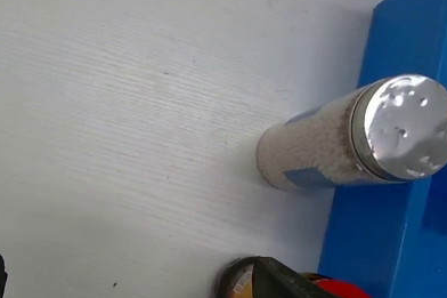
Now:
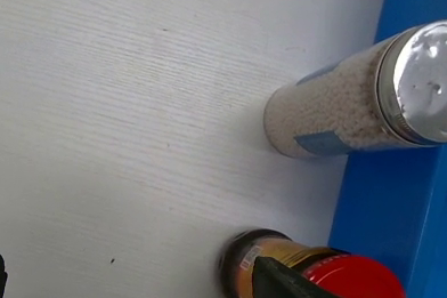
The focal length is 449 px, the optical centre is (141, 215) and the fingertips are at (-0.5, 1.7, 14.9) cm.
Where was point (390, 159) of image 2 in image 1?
[371, 194]
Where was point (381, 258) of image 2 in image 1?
[363, 284]
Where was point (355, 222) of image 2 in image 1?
[341, 250]
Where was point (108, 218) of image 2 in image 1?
[112, 244]
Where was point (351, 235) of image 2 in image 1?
[339, 262]
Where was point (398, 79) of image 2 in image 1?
[369, 124]
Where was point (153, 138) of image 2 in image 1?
[154, 171]
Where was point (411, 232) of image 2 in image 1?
[388, 260]
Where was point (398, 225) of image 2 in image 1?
[378, 254]
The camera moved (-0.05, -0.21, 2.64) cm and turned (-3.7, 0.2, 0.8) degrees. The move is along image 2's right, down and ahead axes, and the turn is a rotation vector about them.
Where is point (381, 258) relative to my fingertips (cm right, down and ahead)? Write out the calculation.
Match in image 1: (363, 284)
Lens distortion: small
With the camera's turn undone = (363, 284) rotated by (3.7, -0.2, -0.8) degrees = (360, 251)
Shift in x = 360 − 381 = -21 px
Pixels from centre = 360 − 141 = 219 px
Depth = (focal length × move right − pixels from centre × move ahead) ÷ shift = (449 × (-0.05) − 219 × 2.64) ÷ (-21) = (-22.45 − 578.16) ÷ (-21) = -600.61 ÷ (-21) = 28.6 cm
Right of the camera = (x − centre x) × depth ÷ focal length = (381 − 141) × 28.6 ÷ 449 = 15.3 cm
Down from the camera = (y − centre y) × depth ÷ focal length = (258 − 215) × 28.6 ÷ 449 = 2.7 cm
Offset = (right, down, depth) − fingertips = (15.3, 2.7, 28.6) − (-0.5, 1.7, 14.9) = (15.8, 1.0, 13.7) cm
Would closing now pinch that exact spot? no
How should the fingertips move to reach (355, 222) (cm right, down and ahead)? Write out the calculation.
Match in image 1: (341, 250)
Lens distortion: small
With the camera's turn undone = (341, 250) rotated by (3.7, -0.2, -0.8) degrees = (339, 218)
Shift in x = 339 − 355 = -16 px
Pixels from centre = 339 − 141 = 198 px
Depth = (focal length × move right − pixels from centre × move ahead) ÷ shift = (449 × (-0.05) − 198 × 2.64) ÷ (-16) = (-22.45 − 522.72) ÷ (-16) = -545.17 ÷ (-16) = 34.1 cm
Right of the camera = (x − centre x) × depth ÷ focal length = (355 − 141) × 34.1 ÷ 449 = 16.3 cm
Down from the camera = (y − centre y) × depth ÷ focal length = (222 − 215) × 34.1 ÷ 449 = 0.5 cm
Offset = (right, down, depth) − fingertips = (16.3, 0.5, 34.1) − (-0.5, 1.7, 14.9) = (16.8, -1.2, 19.2) cm
Would closing now pinch that exact spot? no
